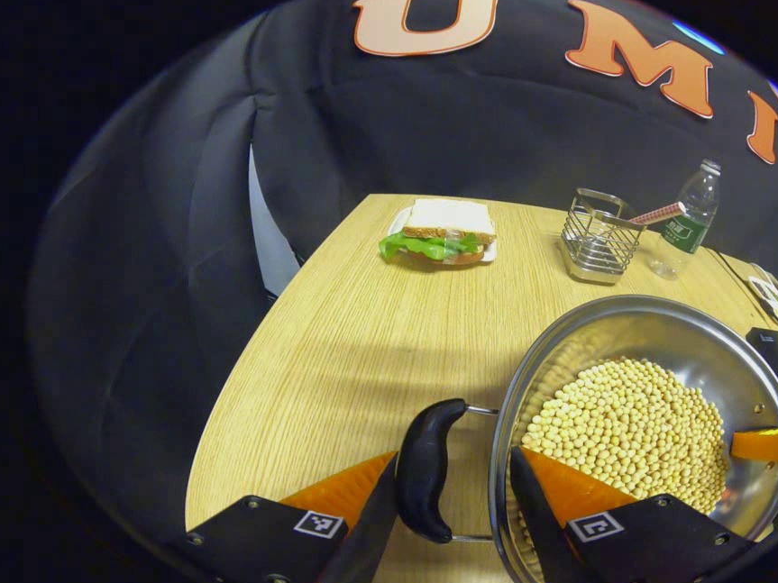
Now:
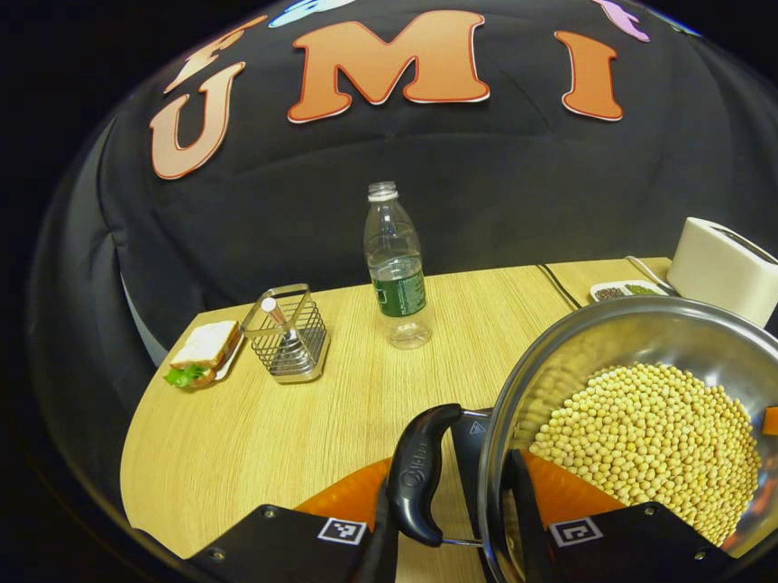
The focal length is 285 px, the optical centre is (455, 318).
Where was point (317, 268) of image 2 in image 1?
hidden
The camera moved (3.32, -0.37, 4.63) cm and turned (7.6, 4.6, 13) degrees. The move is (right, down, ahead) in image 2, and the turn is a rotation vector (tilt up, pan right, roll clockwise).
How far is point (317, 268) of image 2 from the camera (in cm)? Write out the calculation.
In image 1: hidden, so can't triangulate
Depth by eye: about 50.5 cm
